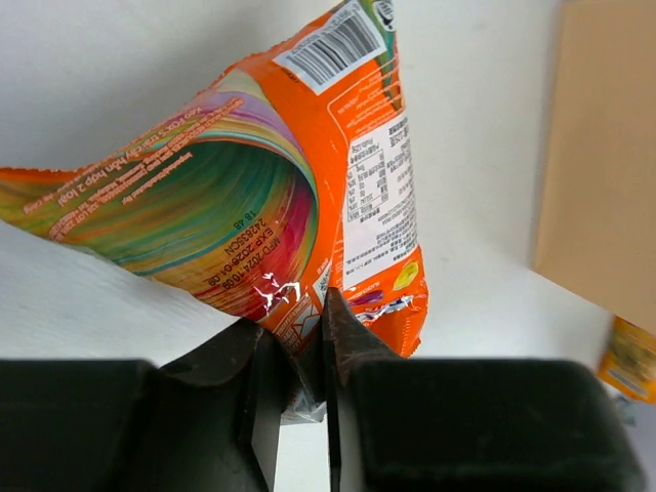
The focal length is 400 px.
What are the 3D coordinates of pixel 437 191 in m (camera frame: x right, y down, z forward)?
(0.079, -0.040, 0.270)

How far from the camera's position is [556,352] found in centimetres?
48.9

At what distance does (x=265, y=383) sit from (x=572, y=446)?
0.224 feet

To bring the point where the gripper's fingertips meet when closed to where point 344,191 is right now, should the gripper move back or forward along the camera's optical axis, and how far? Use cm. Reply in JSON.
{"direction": "back", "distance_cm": 1.9}

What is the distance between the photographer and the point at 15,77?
14.0cm

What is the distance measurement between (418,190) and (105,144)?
0.181 metres

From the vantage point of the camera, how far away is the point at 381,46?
129 millimetres

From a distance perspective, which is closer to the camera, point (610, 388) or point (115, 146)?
point (115, 146)

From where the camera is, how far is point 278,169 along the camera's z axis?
0.350ft

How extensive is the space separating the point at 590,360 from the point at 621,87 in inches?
18.26

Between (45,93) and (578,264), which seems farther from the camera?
(578,264)

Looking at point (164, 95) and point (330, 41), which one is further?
point (164, 95)

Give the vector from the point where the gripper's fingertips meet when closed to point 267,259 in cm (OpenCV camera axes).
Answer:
(-0.9, -1.4, -4.4)

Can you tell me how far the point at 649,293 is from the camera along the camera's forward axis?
0.887 feet

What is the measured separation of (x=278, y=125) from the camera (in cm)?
11.3

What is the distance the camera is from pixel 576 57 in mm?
247

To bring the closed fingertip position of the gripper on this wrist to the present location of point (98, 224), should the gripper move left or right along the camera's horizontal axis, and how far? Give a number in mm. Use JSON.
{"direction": "left", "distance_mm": 48}

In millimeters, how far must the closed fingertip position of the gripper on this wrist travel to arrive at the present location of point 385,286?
39

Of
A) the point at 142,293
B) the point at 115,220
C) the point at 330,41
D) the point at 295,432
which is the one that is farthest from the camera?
the point at 295,432

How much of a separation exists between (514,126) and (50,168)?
280mm

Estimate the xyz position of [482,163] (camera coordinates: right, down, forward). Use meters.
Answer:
(0.114, -0.061, 0.282)

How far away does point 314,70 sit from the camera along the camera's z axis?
12.3 centimetres

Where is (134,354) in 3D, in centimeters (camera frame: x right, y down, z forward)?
(-9.5, 5.3, 20.5)

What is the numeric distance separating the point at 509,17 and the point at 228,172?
232 mm

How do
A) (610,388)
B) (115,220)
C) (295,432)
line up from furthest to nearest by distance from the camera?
(610,388)
(295,432)
(115,220)

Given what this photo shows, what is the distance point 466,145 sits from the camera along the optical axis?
26.7 centimetres
